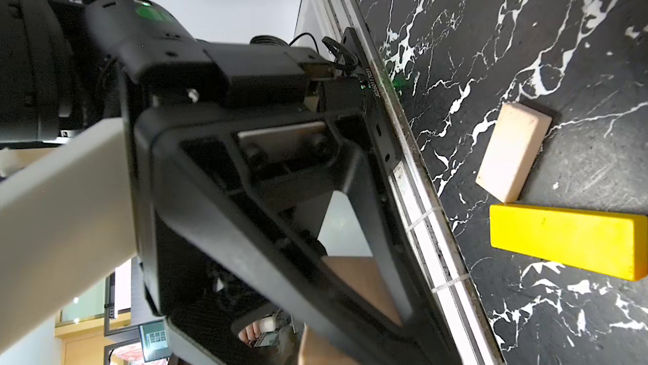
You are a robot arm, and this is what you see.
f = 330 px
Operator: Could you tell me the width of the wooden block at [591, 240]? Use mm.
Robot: approximately 31 mm
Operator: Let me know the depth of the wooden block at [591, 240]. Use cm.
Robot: approximately 18.1 cm
